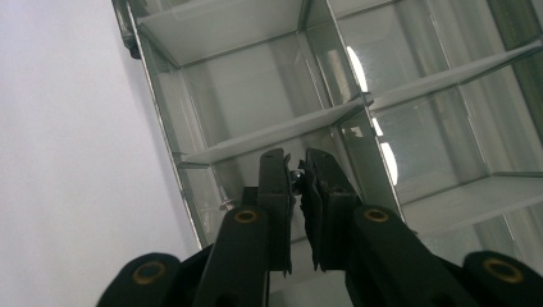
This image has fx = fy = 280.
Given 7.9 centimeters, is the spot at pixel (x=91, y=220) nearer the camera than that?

No

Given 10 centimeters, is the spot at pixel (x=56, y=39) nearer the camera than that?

No

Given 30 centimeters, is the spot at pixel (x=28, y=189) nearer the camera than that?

Yes

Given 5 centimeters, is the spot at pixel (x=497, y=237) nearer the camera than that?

No

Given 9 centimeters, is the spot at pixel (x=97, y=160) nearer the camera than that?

No

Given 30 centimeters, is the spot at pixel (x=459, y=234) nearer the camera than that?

Yes

